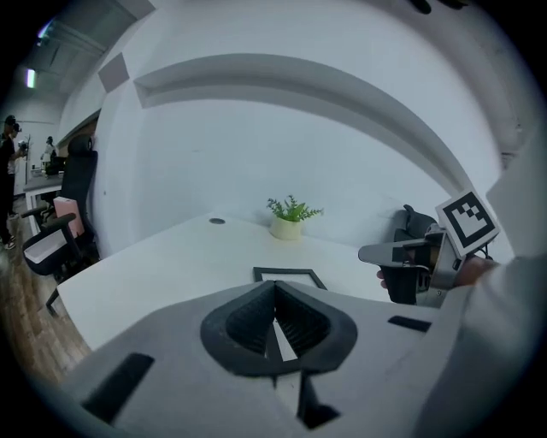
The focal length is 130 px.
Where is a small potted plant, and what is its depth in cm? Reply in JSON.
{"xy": [285, 227], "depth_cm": 49.0}
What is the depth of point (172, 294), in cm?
17.1
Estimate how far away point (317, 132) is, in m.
0.508
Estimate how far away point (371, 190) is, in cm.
54.9
